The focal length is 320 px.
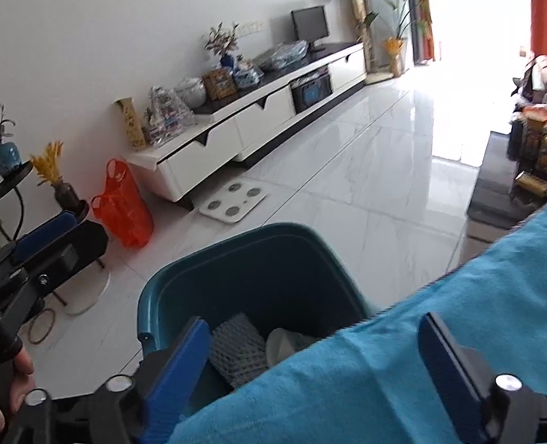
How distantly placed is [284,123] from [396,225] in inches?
42.58

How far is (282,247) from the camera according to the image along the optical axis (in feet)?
1.12

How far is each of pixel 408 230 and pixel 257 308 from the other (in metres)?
1.02

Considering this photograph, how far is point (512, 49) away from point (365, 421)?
12.856ft

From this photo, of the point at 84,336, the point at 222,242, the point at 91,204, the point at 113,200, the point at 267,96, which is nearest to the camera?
the point at 222,242

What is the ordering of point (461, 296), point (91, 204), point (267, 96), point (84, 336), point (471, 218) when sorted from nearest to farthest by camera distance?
point (461, 296) → point (471, 218) → point (84, 336) → point (91, 204) → point (267, 96)

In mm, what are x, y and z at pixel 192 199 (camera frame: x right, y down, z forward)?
(-452, -126, 1744)

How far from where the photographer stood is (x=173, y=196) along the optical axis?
61.19 inches

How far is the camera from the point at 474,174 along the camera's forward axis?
1395 mm

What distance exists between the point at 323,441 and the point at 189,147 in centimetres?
154.1

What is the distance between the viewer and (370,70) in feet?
9.08

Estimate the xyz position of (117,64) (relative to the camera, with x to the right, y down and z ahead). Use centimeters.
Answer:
(-85.7, -84.0, 140.9)

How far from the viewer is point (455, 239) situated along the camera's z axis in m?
1.12

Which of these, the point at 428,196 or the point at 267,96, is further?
the point at 267,96

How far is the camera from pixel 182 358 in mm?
89

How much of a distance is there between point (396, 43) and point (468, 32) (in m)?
1.02

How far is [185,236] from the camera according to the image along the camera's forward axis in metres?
1.52

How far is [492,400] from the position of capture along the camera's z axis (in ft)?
0.18

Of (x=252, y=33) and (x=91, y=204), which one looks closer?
(x=91, y=204)

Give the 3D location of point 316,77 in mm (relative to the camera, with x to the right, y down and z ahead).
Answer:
(281, -1028, 2080)

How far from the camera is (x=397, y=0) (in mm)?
2389

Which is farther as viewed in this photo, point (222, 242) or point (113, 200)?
point (113, 200)

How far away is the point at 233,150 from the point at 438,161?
113.2cm
